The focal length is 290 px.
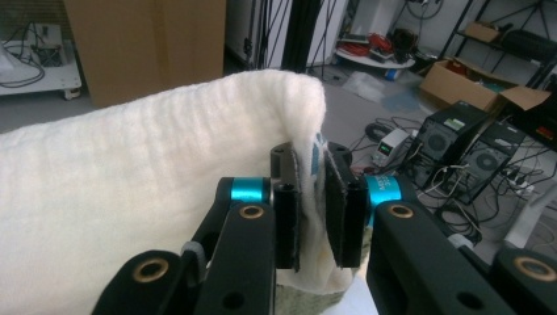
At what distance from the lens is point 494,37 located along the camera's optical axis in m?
2.287

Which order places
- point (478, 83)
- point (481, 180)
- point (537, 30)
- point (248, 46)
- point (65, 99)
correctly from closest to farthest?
point (481, 180) < point (65, 99) < point (248, 46) < point (478, 83) < point (537, 30)

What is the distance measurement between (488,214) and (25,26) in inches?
105.62

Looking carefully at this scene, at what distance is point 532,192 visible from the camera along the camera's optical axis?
1605mm

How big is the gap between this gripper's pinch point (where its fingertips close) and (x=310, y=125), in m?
0.020

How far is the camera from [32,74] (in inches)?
57.15

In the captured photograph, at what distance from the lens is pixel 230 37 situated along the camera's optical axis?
83.44 inches

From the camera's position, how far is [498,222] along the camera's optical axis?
4.598 feet

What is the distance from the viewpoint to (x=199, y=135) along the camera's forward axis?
0.542 feet

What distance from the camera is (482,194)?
1.547m

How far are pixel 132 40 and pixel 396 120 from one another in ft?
5.739

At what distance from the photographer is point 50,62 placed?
5.069 feet

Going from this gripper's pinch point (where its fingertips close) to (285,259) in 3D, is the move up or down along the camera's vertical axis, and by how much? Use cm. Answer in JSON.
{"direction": "down", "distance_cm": 2.3}

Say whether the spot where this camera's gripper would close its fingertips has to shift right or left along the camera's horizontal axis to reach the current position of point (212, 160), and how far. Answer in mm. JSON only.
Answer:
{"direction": "left", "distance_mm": 47}

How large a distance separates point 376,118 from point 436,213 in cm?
87.1

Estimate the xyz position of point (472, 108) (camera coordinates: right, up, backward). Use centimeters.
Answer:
(103.1, 25.9, -150.7)

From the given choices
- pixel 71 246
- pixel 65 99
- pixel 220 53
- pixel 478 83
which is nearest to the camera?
pixel 71 246

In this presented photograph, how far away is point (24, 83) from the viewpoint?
1.395 metres

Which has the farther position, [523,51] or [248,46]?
[523,51]

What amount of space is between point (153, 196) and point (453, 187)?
1574 mm

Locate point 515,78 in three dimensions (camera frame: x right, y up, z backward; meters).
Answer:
(2.039, 0.679, -2.433)

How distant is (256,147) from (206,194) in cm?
4.0

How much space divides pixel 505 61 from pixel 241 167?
10.420 ft

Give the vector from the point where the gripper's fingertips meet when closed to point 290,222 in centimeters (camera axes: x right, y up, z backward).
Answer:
(-0.5, -1.2, 3.2)

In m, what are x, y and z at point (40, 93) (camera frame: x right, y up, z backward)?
(-1.268, 0.337, -1.508)

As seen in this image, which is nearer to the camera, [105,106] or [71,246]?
[71,246]

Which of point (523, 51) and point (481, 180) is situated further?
point (523, 51)
